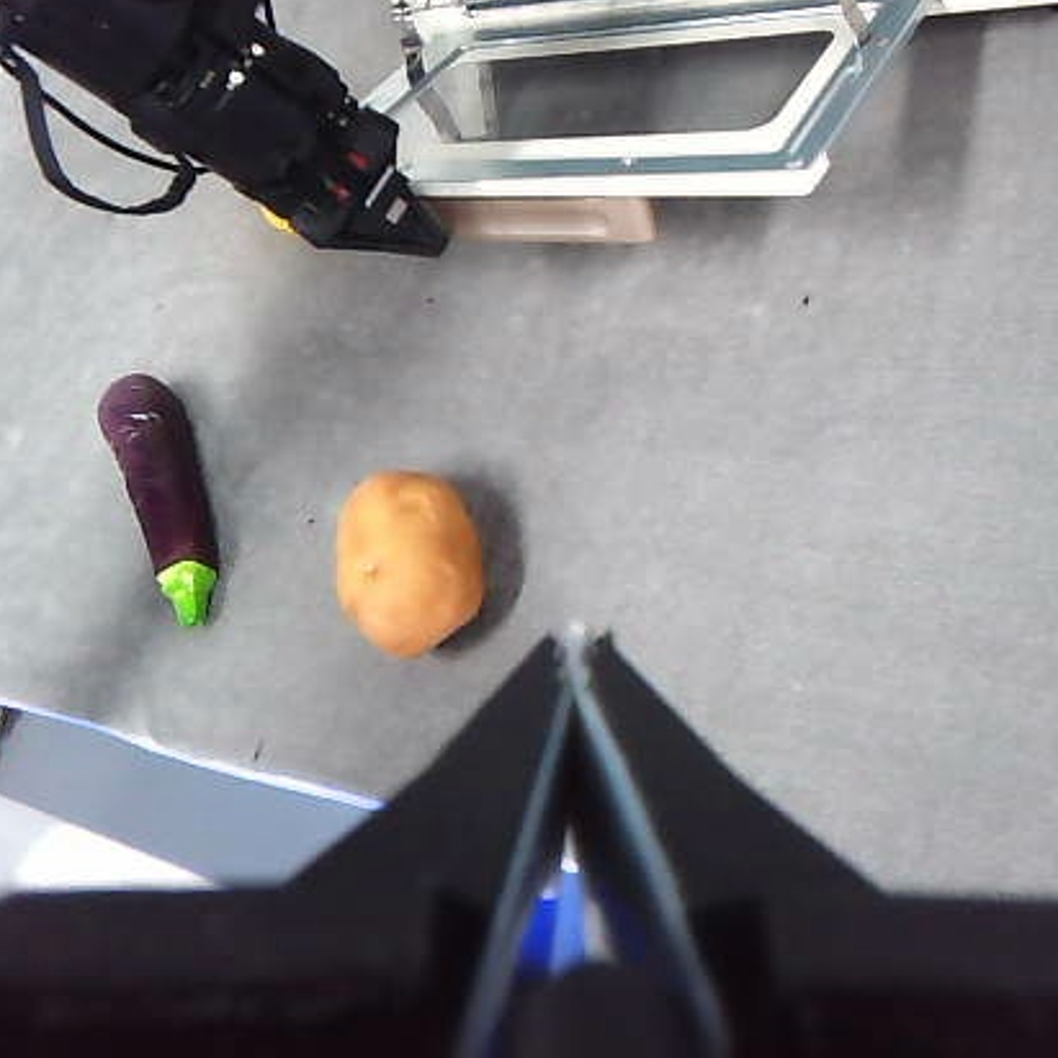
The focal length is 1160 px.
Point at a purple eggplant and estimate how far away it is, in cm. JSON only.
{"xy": [160, 500], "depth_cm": 61.5}
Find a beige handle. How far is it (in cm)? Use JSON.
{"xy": [541, 217], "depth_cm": 56.7}
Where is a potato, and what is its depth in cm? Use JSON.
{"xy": [413, 562], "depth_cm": 49.3}
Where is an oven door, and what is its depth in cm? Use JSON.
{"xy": [873, 65], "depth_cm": 49.5}
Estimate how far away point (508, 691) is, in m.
0.113
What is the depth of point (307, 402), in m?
0.644
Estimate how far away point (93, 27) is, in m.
0.421
